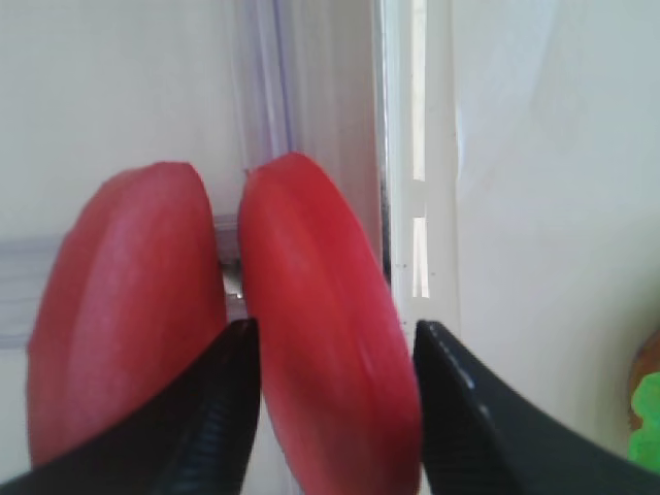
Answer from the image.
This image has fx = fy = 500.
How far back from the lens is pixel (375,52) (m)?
around 0.139m
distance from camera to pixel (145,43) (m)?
around 0.135m
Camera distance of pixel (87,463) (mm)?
around 64mm
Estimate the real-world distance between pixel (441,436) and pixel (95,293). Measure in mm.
around 66mm
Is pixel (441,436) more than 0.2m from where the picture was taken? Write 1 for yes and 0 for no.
0
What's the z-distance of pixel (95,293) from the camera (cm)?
around 8.1cm
